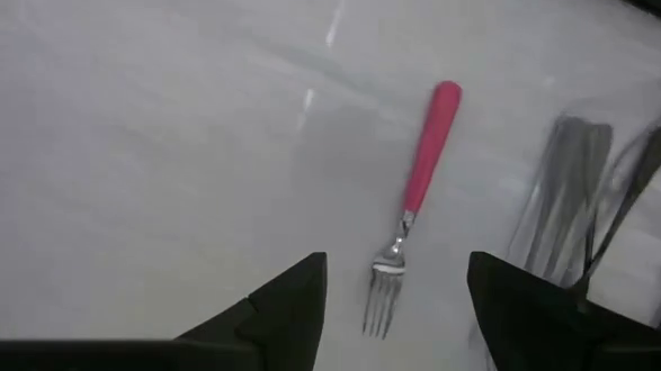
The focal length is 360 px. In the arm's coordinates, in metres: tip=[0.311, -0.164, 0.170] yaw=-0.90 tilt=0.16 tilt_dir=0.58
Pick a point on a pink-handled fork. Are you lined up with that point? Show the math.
Pink-handled fork: pixel (412, 201)
Going straight down, the gripper lands at: (372, 183)
Error right in the picture ≈ 0.028 m
Error up in the picture ≈ -0.012 m
Picture right, in the arm's axes = (cos(yaw), sin(yaw)) = (cos(-0.90), sin(-0.90)) = (0.622, -0.783)
Picture up, in the arm's axes = (-sin(yaw), cos(yaw)) = (0.783, 0.622)
Move = error right × picture right + error up × picture up = 0.028 × (0.622, -0.783) + (-0.012) × (0.783, 0.622) = (0.008, -0.029) m
New position = tip + move = (0.311, -0.164) + (0.008, -0.029) = (0.319, -0.193) m
Length of the move = √(0.008² + (-0.029)²) = 0.030 m
Lined up (within 0.02 m)? 0.030 ≥ 0.02, so no
